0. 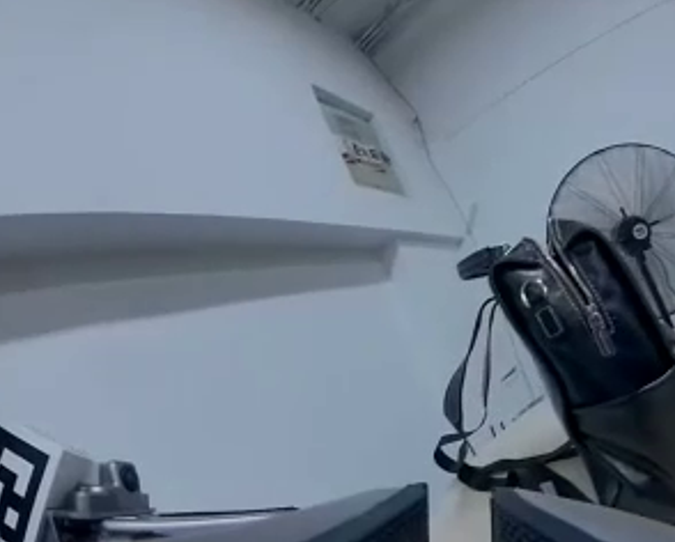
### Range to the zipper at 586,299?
8.6 inches

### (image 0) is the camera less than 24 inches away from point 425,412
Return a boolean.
False

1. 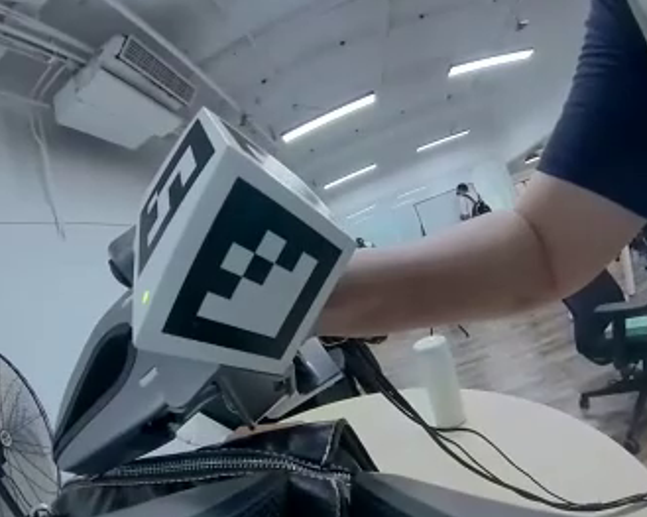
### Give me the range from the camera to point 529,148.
198.6 inches

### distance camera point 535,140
194.3 inches

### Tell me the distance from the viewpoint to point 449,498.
2.3 inches

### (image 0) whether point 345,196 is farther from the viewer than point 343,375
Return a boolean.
True

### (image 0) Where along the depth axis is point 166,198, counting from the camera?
30.9 inches

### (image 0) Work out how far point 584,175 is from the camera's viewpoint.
45.8 inches

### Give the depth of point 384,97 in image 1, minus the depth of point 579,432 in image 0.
175.5 inches

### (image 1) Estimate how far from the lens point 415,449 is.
17.6 inches

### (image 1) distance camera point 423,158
241.0 inches

